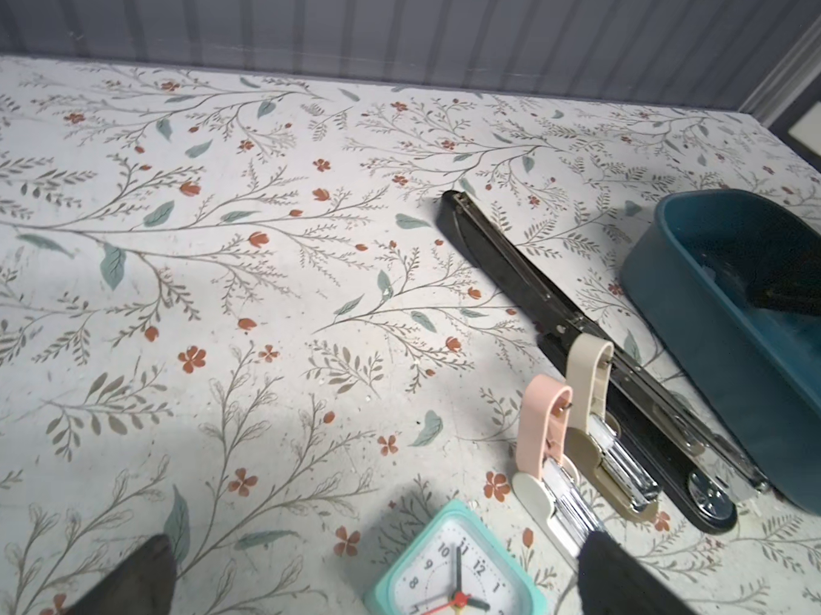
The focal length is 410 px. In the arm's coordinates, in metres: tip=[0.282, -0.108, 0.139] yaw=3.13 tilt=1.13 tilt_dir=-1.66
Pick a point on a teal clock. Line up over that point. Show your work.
Teal clock: at (454, 603)
Where the gripper would land: (328, 612)
Offset right in the image: about 0.053 m
Offset up in the image: about 0.001 m
Image right, in the arm's axes = (cos(yaw), sin(yaw)) = (cos(3.13), sin(3.13)) = (-1.000, 0.012)
Image up, in the arm's axes = (-sin(yaw), cos(yaw)) = (-0.012, -1.000)
Move = offset right * image right + offset up * image up = 0.053 * (-1.000, 0.012) + 0.001 * (-0.012, -1.000) = (-0.053, 0.000) m
New position = tip + move = (0.282, -0.108) + (-0.053, 0.000) = (0.229, -0.108) m
Distance to move = sqrt((-0.053)^2 + 0.000^2) = 0.053 m
Lined up before the move (within 0.02 m)? 0.053 >= 0.02, so no
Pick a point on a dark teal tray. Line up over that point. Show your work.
Dark teal tray: at (805, 394)
Where the gripper would land: (328, 612)
Offset right in the image: about 0.270 m
Offset up in the image: about 0.095 m
Image right, in the arm's axes = (cos(yaw), sin(yaw)) = (cos(3.13), sin(3.13)) = (-1.000, 0.012)
Image up, in the arm's axes = (-sin(yaw), cos(yaw)) = (-0.012, -1.000)
Move = offset right * image right + offset up * image up = 0.270 * (-1.000, 0.012) + 0.095 * (-0.012, -1.000) = (-0.271, -0.092) m
New position = tip + move = (0.282, -0.108) + (-0.271, -0.092) = (0.011, -0.200) m
Distance to move = sqrt((-0.271)^2 + (-0.092)^2) = 0.286 m
Lined up before the move (within 0.02 m)? 0.286 >= 0.02, so no
